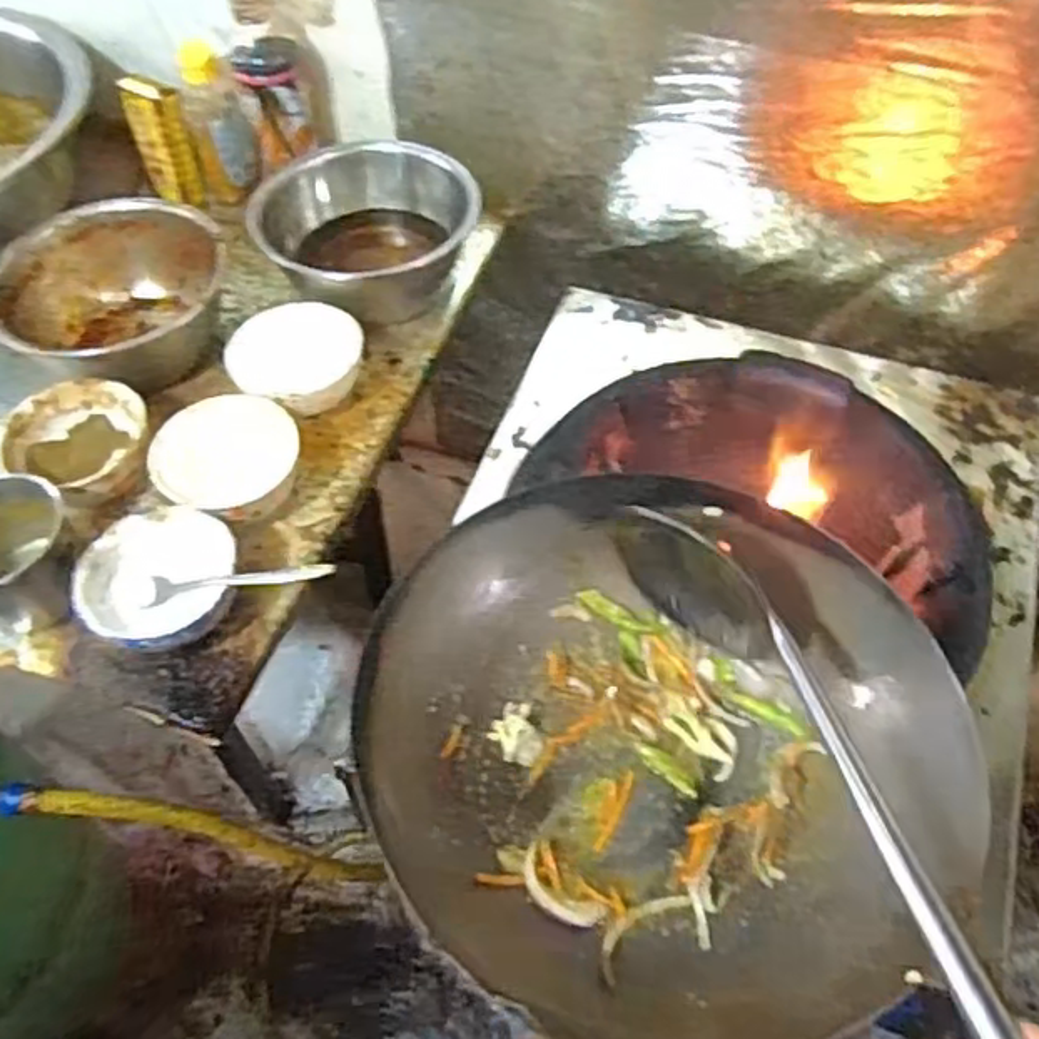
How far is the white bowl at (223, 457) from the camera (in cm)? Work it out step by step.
Edge pixels: (147, 457), (299, 457)
Real size: about 11.8 cm
Apparent size = 299 - 147 = 152 px
Focal length: about 970 px
Distance from the camera = focal length * real size / apparent size = 970 * 11.8 / 152 = 75.3 cm
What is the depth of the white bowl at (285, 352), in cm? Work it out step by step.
Edge pixels: (223, 357), (363, 357)
Real size: about 12.0 cm
Apparent size = 363 - 223 = 140 px
Distance from the camera = focal length * real size / apparent size = 970 * 12.0 / 140 = 83.1 cm
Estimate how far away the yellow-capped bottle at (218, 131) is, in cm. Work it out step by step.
Edge pixels: (193, 40), (240, 201)
Real size: about 16.9 cm
Apparent size = sqrt((240 - 193)^2 + (201 - 40)^2) = 168 px
Distance from the camera = focal length * real size / apparent size = 970 * 16.9 / 168 = 97.6 cm
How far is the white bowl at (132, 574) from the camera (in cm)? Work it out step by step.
Edge pixels: (72, 571), (235, 570)
Real size: about 11.7 cm
Apparent size = sqrt((235 - 72)^2 + (571 - 570)^2) = 163 px
Distance from the camera = focal length * real size / apparent size = 970 * 11.7 / 163 = 69.6 cm
